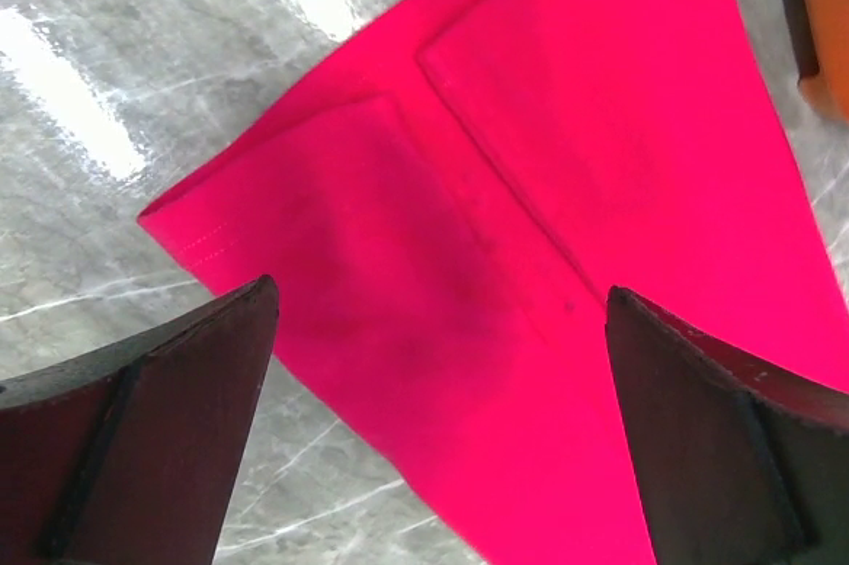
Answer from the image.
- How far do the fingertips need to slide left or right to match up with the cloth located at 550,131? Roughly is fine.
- 4 centimeters to the right.
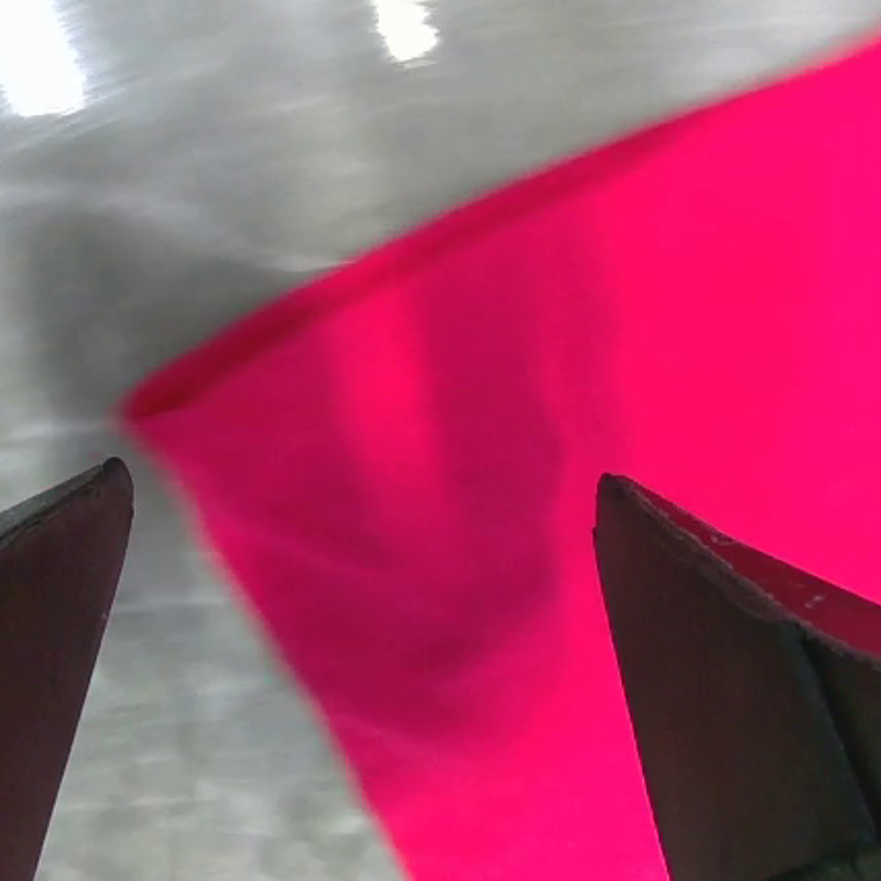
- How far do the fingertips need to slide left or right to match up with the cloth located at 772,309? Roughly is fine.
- 8 centimeters to the right.
